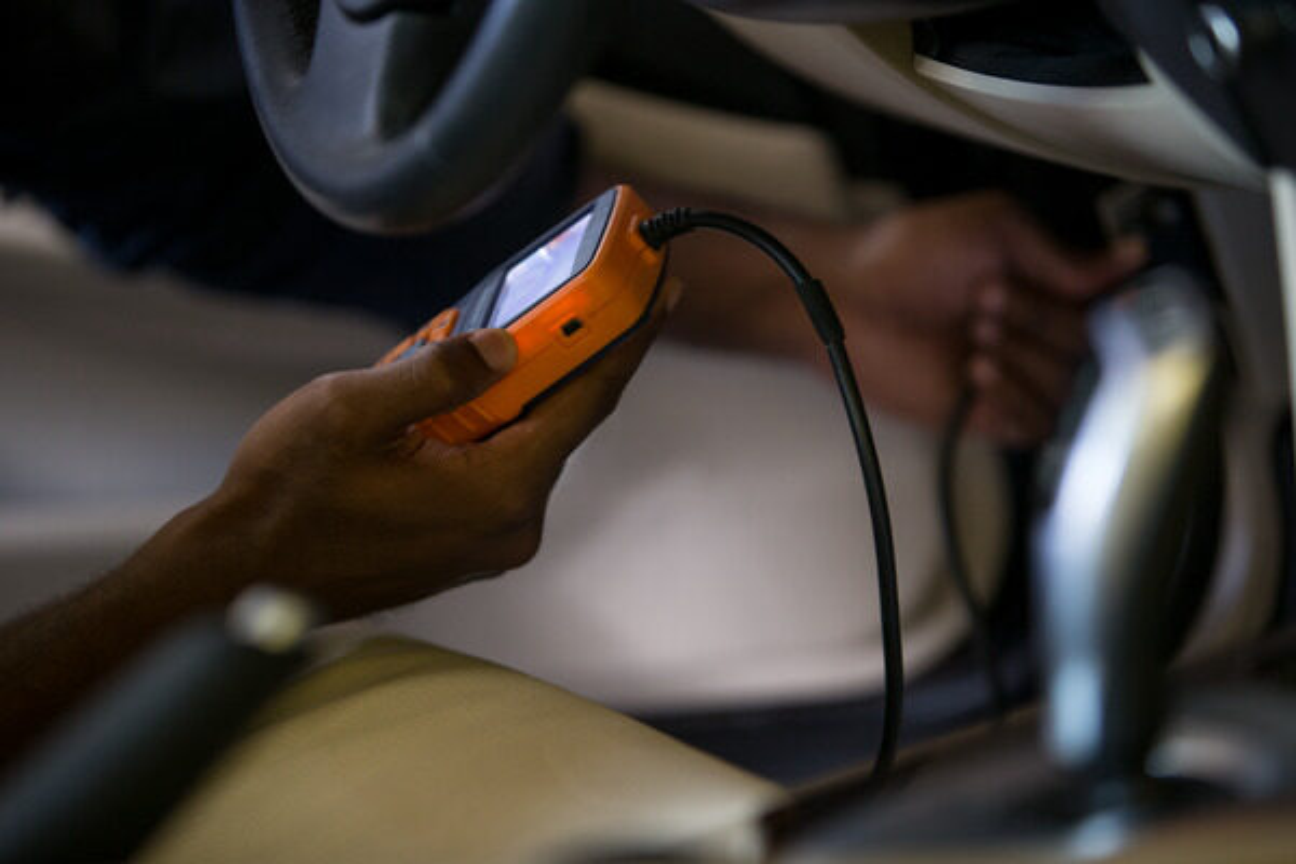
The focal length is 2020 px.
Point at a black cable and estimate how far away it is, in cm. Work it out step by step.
Location: (860, 437)
Edge pixels: (735, 217), (895, 752)
Span in the image = √((895 - 735)² + (752 - 217)²) = 558 px
Actual span ≈ 26.3 cm
Distance from the camera = focal length · actual span / span in the image = 2020 · 26.3 / 558 = 95.2 cm
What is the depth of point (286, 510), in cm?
90.6
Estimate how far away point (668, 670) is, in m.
1.367
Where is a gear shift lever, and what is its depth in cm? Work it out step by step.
Location: (1122, 521)
Edge pixels: (1083, 772), (1165, 271)
Span in the image = √((1165 - 1083)² + (772 - 271)²) = 508 px
Actual span ≈ 16.3 cm
Distance from the camera = focal length · actual span / span in the image = 2020 · 16.3 / 508 = 64.8 cm
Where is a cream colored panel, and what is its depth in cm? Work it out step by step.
Location: (1011, 106)
Edge pixels: (718, 16), (1258, 171)
Span in the image = √((1258 - 718)² + (171 - 16)²) = 562 px
Actual span ≈ 25.2 cm
Distance from the camera = focal length · actual span / span in the image = 2020 · 25.2 / 562 = 90.6 cm
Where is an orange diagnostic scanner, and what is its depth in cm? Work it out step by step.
Location: (551, 309)
Edge pixels: (422, 430), (651, 214)
Span in the image = √((651 - 422)² + (430 - 214)²) = 315 px
Actual span ≈ 13.8 cm
Distance from the camera = focal length · actual span / span in the image = 2020 · 13.8 / 315 = 88.5 cm
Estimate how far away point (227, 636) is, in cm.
64.5
